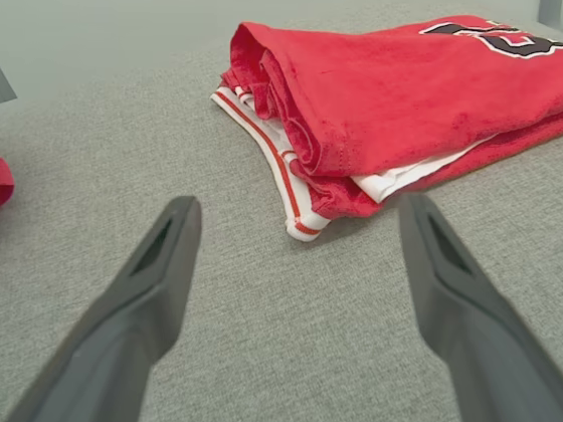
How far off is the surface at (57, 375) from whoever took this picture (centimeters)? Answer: Roughly 6.7 cm.
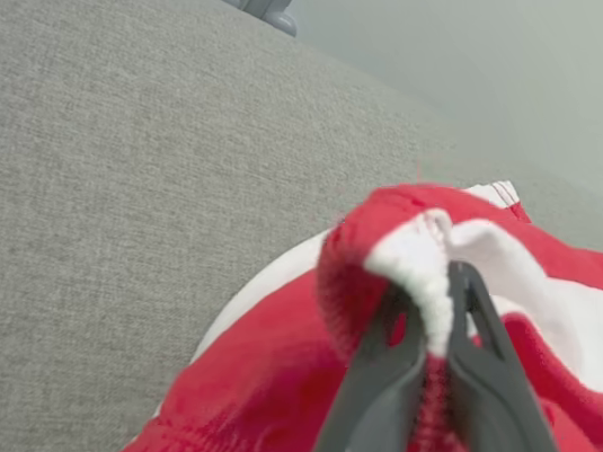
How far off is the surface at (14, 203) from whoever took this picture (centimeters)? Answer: Roughly 18.5 cm.
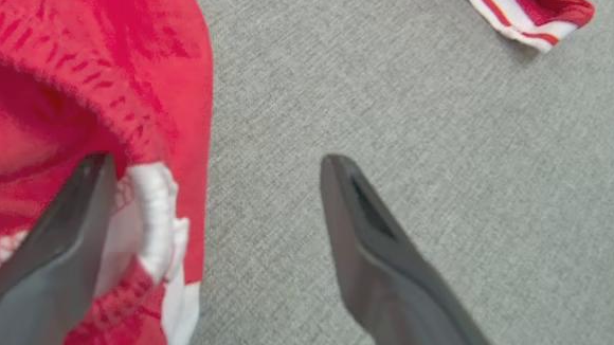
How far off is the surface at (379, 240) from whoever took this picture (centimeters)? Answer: Roughly 8.5 cm.
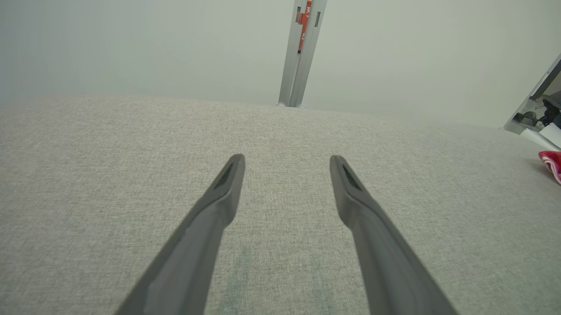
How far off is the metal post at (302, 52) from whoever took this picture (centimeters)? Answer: Roughly 59.7 cm.
